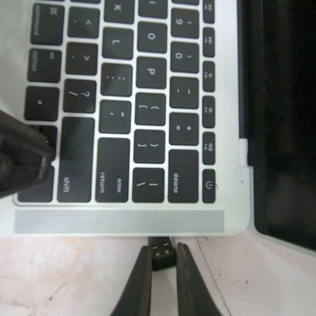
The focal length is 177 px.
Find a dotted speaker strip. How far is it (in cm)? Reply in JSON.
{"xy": [118, 222], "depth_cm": 8.9}
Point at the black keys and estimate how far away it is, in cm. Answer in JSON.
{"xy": [113, 164], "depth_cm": 9.0}
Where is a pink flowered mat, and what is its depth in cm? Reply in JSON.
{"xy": [35, 274], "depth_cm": 9.2}
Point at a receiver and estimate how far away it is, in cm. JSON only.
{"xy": [161, 256], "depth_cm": 9.3}
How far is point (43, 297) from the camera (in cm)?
9.1
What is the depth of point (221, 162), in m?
0.096
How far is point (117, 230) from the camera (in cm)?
8.9
